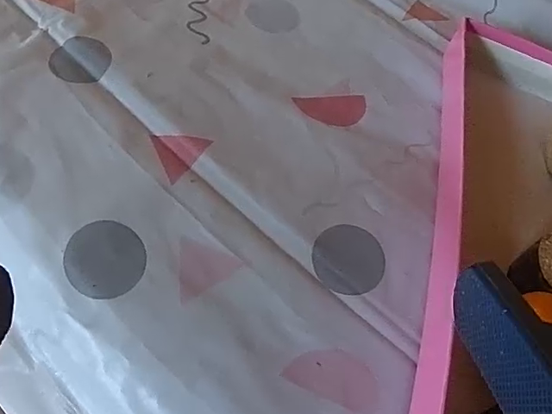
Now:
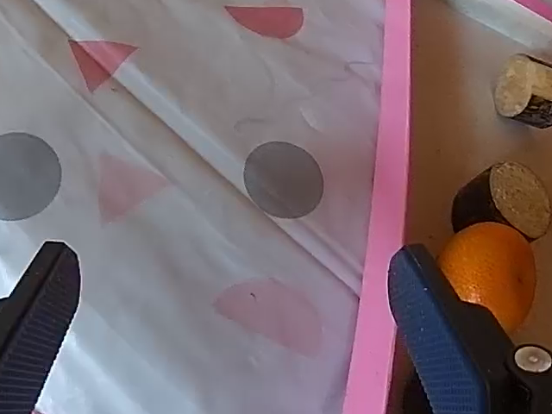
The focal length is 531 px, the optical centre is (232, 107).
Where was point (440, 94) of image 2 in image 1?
[494, 169]
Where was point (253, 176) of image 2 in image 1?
[320, 257]
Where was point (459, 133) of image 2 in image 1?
[512, 205]
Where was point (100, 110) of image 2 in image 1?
[179, 199]
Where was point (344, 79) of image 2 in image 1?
[404, 162]
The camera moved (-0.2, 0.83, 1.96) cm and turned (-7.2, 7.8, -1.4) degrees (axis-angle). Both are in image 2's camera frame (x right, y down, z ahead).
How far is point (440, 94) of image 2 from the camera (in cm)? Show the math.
In image 1: (494, 169)
Lens distortion: too large to triangulate
Estimated depth ~ 23.5 cm
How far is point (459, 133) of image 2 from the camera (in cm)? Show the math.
In image 1: (512, 205)
Lens distortion: too large to triangulate
Estimated depth ~ 22.5 cm
